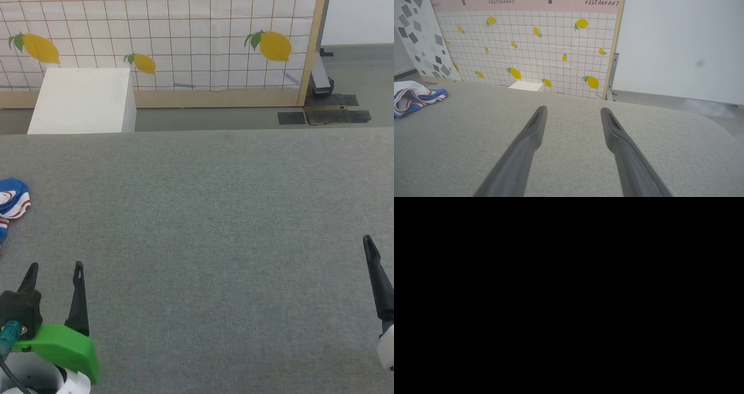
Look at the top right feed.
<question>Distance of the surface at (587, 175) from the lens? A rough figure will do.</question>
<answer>9 in</answer>
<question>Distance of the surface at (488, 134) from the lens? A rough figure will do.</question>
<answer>12 in</answer>
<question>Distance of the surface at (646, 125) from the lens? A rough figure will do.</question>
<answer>13 in</answer>
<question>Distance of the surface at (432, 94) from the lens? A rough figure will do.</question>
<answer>15 in</answer>
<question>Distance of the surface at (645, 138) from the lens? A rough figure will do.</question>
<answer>12 in</answer>
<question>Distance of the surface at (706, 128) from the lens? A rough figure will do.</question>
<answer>14 in</answer>
